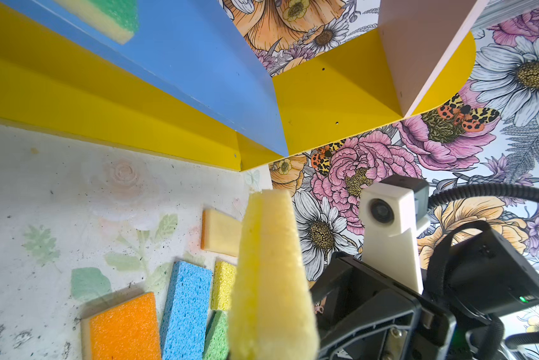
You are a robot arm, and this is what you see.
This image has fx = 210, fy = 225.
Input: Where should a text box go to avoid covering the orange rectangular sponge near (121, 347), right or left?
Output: Right.
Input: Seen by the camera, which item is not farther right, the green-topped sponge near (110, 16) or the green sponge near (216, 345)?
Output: The green-topped sponge.
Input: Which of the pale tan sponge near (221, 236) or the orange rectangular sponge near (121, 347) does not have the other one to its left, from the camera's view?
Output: The orange rectangular sponge.
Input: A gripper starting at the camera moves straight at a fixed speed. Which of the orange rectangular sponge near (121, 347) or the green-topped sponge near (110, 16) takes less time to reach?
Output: The green-topped sponge.
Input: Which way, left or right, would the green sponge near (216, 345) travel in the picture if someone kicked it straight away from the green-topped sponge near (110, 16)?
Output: Right.
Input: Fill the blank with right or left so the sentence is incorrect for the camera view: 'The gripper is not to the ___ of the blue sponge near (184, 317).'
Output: Right.
